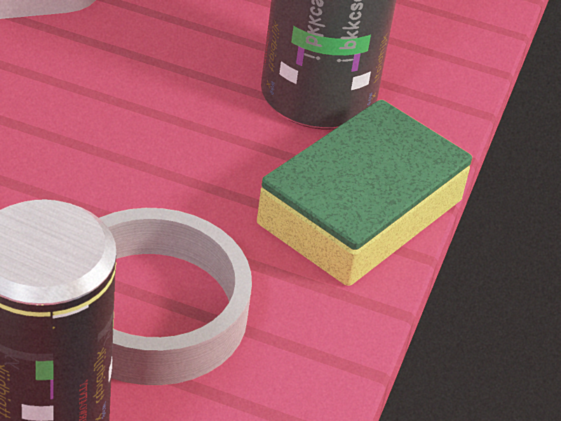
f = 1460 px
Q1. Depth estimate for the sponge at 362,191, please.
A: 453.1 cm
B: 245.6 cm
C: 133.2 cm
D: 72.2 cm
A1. D

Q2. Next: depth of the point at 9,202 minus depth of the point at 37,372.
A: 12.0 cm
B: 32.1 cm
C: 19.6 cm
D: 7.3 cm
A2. C

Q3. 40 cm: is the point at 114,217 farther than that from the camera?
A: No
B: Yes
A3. B

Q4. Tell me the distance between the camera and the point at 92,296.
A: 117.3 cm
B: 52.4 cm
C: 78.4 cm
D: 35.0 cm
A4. B

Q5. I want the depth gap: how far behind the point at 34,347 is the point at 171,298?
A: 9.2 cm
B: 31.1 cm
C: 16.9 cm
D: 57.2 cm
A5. C

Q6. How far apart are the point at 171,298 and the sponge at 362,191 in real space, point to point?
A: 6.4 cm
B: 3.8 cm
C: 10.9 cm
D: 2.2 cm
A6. C

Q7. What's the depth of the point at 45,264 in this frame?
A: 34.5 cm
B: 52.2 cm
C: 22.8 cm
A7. B

